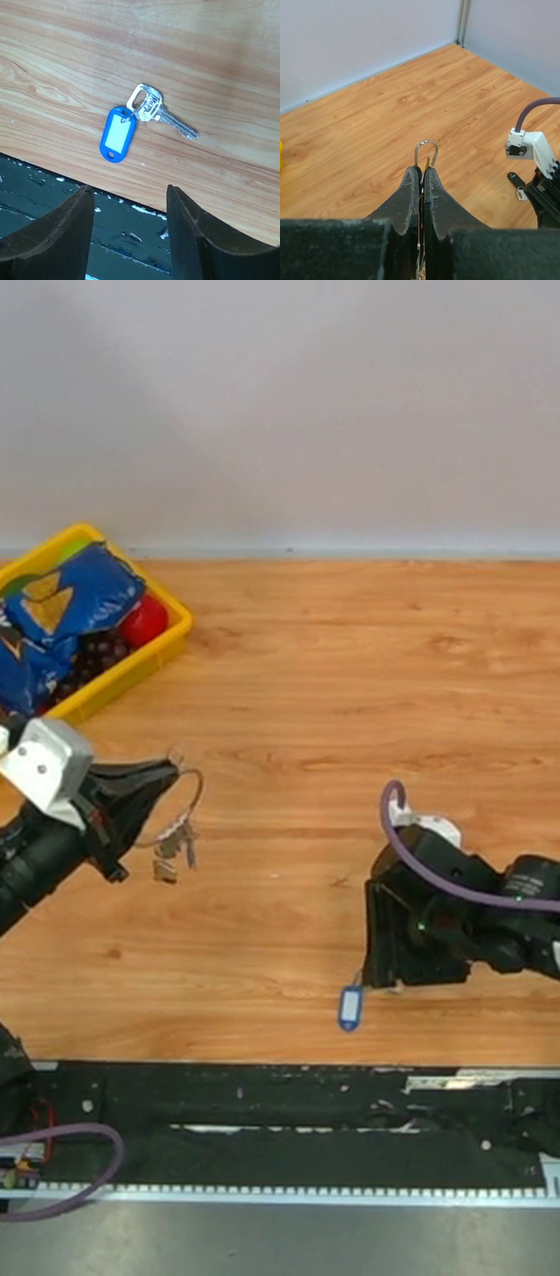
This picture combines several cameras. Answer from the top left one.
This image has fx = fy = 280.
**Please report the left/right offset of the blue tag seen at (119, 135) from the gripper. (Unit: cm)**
left 0.3cm

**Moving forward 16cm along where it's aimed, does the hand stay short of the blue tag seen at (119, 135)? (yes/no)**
no

